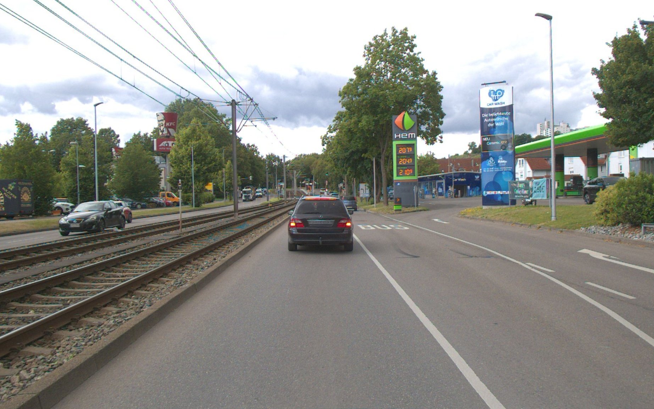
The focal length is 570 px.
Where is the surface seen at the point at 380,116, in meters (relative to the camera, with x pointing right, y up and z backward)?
(4.67, 7.32, -49.97)

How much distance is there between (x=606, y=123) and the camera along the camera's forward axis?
2656 centimetres

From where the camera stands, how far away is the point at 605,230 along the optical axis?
714 inches

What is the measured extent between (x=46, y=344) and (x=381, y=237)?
16.4 m

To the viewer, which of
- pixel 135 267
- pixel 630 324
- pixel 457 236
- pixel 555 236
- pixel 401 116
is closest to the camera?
pixel 630 324

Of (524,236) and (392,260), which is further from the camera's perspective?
(524,236)

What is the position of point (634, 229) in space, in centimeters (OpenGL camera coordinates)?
(926, -70, -1714)

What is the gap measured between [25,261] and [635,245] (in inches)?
633

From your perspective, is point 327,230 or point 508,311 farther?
point 327,230

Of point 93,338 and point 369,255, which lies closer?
point 93,338

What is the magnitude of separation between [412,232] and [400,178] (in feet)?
81.5

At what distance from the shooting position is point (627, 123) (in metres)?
23.5

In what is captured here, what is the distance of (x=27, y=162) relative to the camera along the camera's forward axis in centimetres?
4477

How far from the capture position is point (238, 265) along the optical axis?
41.9 feet

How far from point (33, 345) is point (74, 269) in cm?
657

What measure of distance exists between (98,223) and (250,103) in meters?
13.9

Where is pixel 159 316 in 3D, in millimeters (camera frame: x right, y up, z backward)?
(-1997, -1267, -6883)

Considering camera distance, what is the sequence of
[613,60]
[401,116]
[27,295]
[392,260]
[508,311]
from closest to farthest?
[508,311], [27,295], [392,260], [613,60], [401,116]

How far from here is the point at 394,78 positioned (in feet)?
168

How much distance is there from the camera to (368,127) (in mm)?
51452

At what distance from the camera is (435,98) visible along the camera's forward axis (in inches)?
1962

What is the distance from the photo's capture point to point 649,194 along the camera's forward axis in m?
16.7

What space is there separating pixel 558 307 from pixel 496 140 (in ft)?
96.3
